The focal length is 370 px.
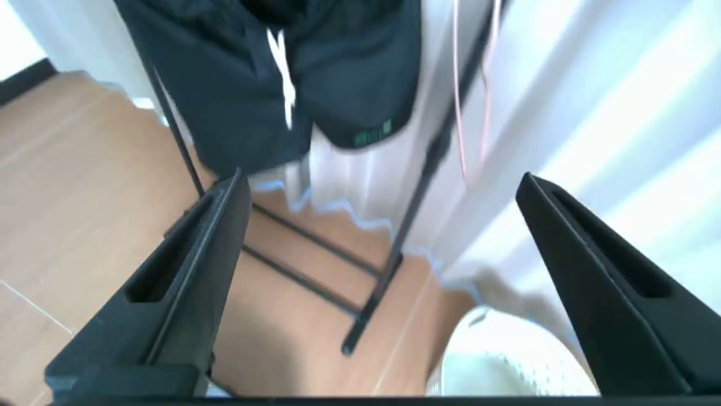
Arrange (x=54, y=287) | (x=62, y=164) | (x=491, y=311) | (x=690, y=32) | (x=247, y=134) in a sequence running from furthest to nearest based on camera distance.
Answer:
1. (x=62, y=164)
2. (x=54, y=287)
3. (x=491, y=311)
4. (x=247, y=134)
5. (x=690, y=32)

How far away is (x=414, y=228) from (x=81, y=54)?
1.611m

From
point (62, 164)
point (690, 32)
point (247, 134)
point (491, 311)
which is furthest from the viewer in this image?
point (62, 164)

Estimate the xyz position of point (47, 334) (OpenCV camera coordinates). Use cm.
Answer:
(-94.6, 40.5, 110.3)

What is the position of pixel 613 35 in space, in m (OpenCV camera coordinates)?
(0.396, -0.256, 0.546)

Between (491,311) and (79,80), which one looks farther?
(79,80)

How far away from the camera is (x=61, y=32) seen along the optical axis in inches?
58.53

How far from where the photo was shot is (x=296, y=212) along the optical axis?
1.481m

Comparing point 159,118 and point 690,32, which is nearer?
point 690,32

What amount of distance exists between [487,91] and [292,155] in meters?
0.424

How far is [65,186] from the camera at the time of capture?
1.408 meters

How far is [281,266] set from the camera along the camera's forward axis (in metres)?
1.334

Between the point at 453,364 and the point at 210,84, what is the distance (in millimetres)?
1088

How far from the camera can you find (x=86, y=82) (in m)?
1.755

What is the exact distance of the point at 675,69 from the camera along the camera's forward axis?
53.7 centimetres

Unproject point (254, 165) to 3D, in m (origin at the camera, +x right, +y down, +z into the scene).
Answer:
(-0.218, -0.081, 0.783)

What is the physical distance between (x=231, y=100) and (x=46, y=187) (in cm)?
123.8

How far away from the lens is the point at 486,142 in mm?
873

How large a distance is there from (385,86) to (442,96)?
0.173 m

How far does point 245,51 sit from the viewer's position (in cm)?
56.3

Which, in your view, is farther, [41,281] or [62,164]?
[62,164]

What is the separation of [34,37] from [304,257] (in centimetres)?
153.8

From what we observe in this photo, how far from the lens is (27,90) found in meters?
1.641
